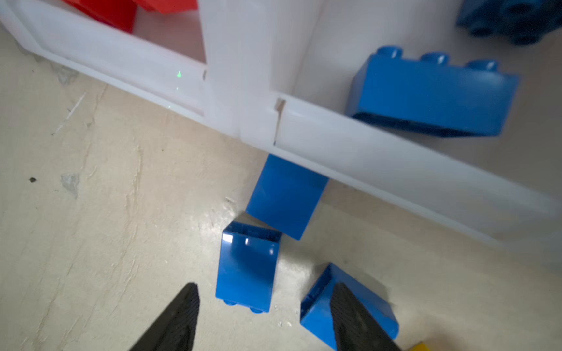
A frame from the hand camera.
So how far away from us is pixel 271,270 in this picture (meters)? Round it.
Approximately 0.12 meters.
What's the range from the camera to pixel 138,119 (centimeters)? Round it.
Close to 14 centimeters.
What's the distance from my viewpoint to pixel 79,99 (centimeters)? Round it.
Around 14 centimeters.
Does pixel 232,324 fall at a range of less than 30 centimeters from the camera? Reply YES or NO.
YES
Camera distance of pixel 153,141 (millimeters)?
136 millimeters, roughly.
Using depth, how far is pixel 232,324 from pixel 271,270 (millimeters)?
The distance is about 56 millimeters.
